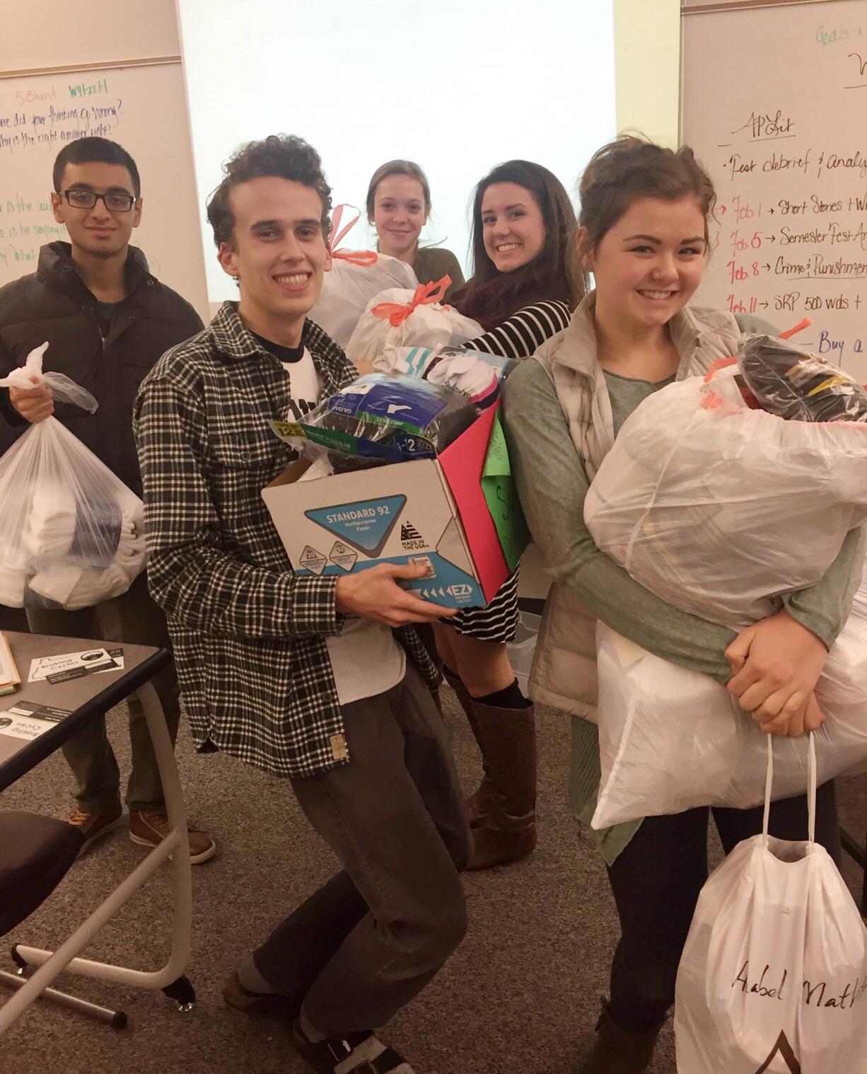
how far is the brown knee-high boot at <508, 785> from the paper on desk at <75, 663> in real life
0.90 meters
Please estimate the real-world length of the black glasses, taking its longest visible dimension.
0.14 meters
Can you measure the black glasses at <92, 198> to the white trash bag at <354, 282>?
0.54 meters
